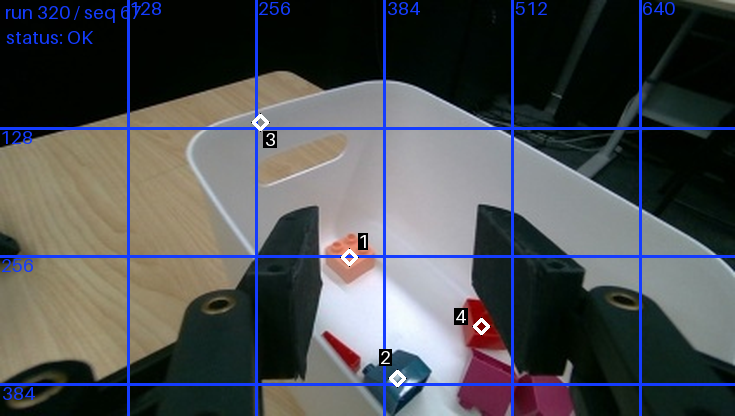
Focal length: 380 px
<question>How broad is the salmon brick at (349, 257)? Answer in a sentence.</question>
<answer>My estimate is 3.7 cm.</answer>
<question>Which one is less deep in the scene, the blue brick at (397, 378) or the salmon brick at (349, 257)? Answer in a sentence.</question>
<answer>The blue brick is nearer the lens.</answer>
